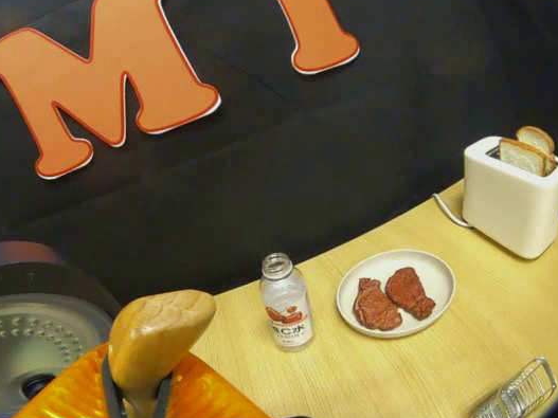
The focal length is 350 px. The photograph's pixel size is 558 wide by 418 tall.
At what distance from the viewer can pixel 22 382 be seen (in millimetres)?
196

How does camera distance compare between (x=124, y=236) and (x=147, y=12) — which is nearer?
(x=147, y=12)

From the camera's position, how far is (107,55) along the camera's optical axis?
1.536 ft

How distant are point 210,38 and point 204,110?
0.500 ft

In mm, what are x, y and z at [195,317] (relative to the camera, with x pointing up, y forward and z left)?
(-38, 97, 23)

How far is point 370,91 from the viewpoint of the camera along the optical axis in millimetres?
684

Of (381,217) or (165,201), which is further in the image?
(381,217)

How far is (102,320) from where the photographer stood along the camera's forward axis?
0.771 feet

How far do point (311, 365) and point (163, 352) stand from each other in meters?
0.467

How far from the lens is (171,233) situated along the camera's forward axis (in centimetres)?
65.9

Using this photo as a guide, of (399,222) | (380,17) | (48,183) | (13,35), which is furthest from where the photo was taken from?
(399,222)

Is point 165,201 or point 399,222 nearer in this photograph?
point 165,201

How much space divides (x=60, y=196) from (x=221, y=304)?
1.368 feet

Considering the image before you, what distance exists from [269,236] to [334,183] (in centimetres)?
19.1

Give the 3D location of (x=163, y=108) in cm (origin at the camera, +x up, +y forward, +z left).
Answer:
(20.2, 54.9, 19.4)

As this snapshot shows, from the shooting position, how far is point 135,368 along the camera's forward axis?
0.093m

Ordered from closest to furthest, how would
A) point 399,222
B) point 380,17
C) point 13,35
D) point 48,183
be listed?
1. point 13,35
2. point 48,183
3. point 380,17
4. point 399,222

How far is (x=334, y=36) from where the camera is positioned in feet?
2.001

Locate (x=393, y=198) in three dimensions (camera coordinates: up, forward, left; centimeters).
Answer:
(2.5, 81.9, -29.5)

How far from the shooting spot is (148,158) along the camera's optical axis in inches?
22.76

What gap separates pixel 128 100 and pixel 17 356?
49.4 cm

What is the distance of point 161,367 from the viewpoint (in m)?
0.098

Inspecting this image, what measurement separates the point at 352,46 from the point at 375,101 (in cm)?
13.8
